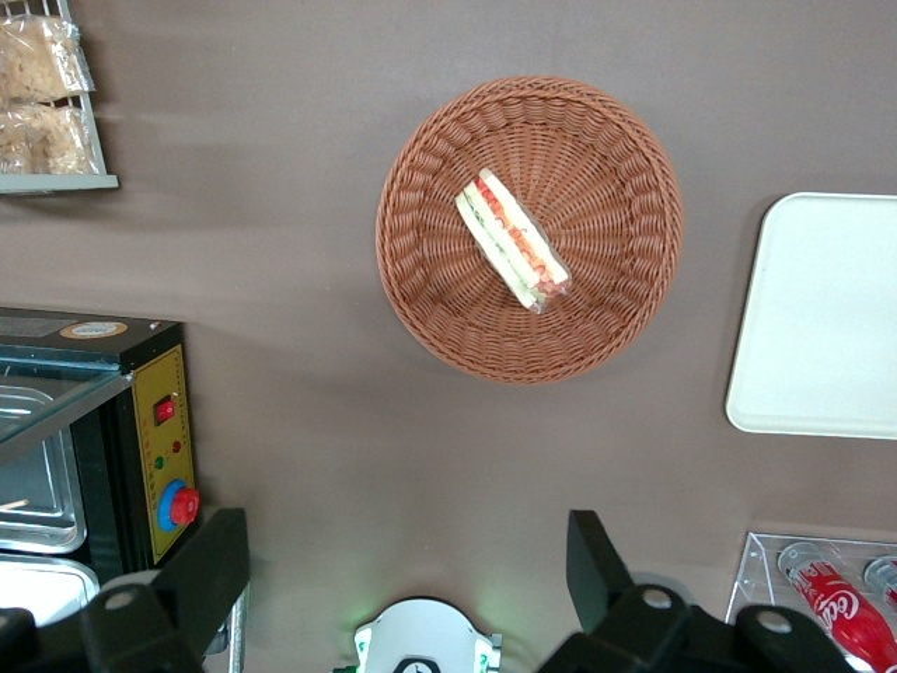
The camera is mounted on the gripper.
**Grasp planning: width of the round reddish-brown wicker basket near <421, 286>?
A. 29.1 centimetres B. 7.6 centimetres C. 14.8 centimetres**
A

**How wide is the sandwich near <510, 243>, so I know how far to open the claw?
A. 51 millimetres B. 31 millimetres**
A

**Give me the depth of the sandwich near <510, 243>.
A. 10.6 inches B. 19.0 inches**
B

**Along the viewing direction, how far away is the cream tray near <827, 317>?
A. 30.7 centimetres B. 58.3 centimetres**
B

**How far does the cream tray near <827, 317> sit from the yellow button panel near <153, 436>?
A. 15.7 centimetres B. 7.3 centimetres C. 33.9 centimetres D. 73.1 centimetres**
D

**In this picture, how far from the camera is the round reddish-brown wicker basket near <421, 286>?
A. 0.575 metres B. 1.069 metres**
A

